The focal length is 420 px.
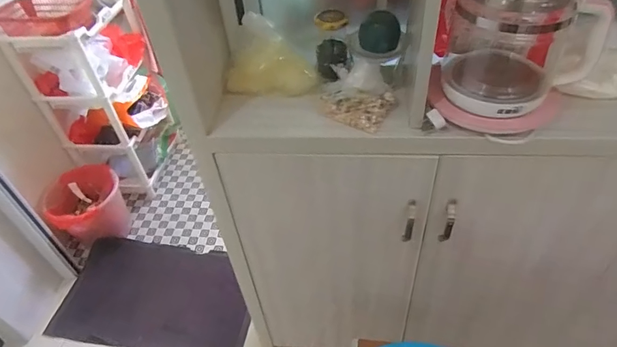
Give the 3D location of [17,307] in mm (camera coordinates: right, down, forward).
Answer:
(-973, 448, 1406)

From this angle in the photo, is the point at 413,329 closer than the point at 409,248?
No

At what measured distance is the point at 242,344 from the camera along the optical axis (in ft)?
4.383

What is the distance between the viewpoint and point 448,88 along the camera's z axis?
65.4 centimetres

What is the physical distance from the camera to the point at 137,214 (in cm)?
174.6

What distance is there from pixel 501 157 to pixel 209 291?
1.136 metres

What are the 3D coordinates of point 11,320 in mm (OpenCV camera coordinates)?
(-977, 484, 1385)

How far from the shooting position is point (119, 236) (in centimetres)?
162.7

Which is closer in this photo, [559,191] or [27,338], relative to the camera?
[559,191]

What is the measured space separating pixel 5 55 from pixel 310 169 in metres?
1.261

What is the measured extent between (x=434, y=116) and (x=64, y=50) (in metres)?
1.287

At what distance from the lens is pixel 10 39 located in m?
1.347

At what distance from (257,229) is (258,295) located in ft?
0.849

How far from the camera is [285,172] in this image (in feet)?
2.509

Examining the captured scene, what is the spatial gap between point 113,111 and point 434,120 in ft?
4.169

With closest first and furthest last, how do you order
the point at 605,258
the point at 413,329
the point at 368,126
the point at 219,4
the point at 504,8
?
the point at 504,8, the point at 368,126, the point at 219,4, the point at 605,258, the point at 413,329

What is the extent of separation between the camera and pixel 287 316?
1.109 meters

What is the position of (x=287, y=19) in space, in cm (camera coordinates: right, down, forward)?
(-4.4, -32.3, 88.2)

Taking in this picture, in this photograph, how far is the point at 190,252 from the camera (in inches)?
62.63

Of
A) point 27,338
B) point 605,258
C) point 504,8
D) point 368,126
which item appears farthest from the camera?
point 27,338

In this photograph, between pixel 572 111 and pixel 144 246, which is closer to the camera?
pixel 572 111

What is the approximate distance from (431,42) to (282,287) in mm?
687

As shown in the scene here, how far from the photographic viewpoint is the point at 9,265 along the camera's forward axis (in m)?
1.432
